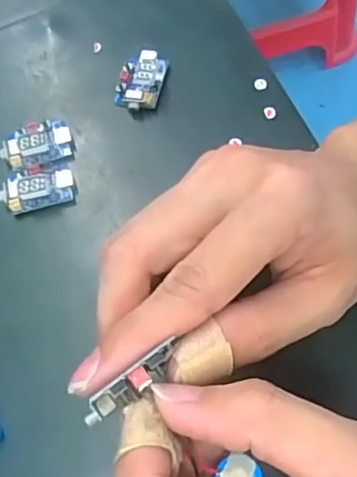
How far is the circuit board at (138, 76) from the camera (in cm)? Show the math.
Edge pixels: (151, 49), (132, 111)
Actual size ≈ 3.2 cm
Size in the image = √((151 − 132)² + (111 − 49)²) = 65 px
Focal length ≈ 590 px
Depth = focal length × actual size / size in the image = 590 × 3.2 / 65 = 29.0 cm
